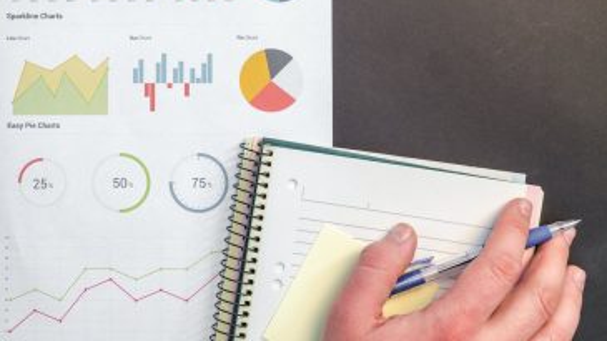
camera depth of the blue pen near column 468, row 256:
29.9 inches
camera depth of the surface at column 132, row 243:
30.7 inches
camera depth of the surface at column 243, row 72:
30.8 inches
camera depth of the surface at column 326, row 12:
30.9 inches
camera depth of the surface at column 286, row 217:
30.4 inches
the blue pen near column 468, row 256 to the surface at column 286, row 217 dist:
4.5 inches
